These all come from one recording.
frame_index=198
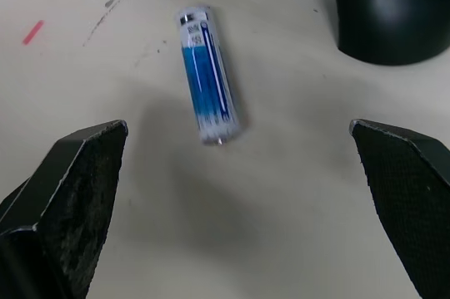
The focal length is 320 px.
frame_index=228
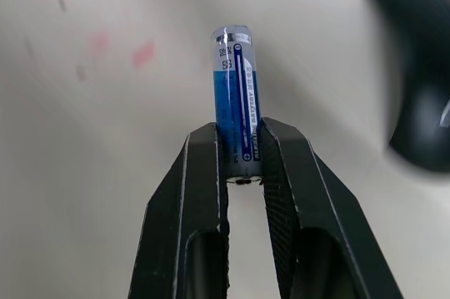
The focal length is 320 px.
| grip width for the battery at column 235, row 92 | 13mm |
